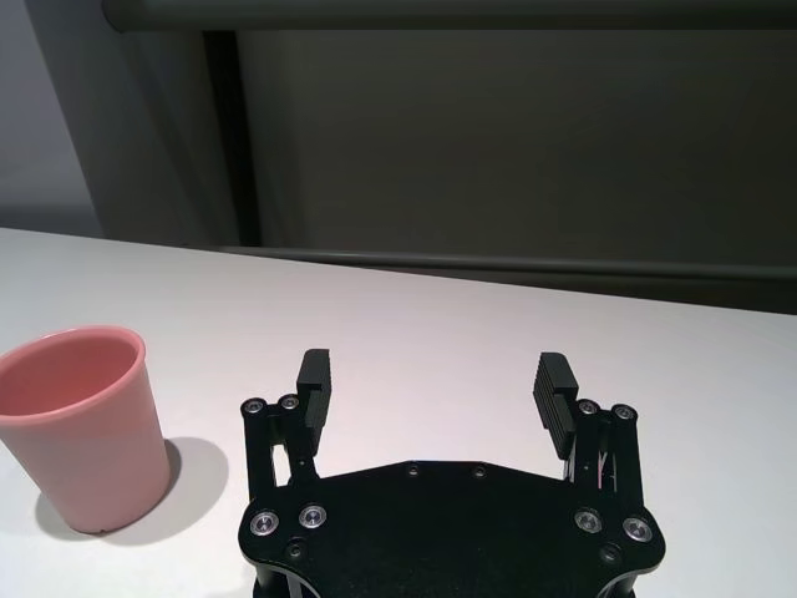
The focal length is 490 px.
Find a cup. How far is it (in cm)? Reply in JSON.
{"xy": [85, 424], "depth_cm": 20.4}
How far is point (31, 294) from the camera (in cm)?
44.5
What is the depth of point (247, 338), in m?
0.385
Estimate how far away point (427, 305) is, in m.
0.427
